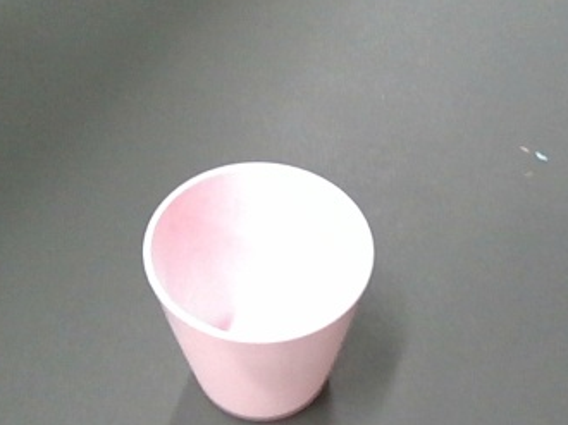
Which is more close to camera, the point at (408, 324) or the point at (234, 135)?
The point at (408, 324)

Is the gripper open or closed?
The gripper isn't visible in this photo, so I can't tell.

In this picture, how far from the camera is the cup near (260, 289), in centimeters?
Approx. 29.0 cm

Estimate the camera's range to the point at (222, 59). I need it in centimeters.
Approx. 43.0 cm

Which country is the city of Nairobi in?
Nairobi is in Kenya.

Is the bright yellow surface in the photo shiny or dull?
The surface is grey, not yellow.

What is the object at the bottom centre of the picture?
A pale pink cup

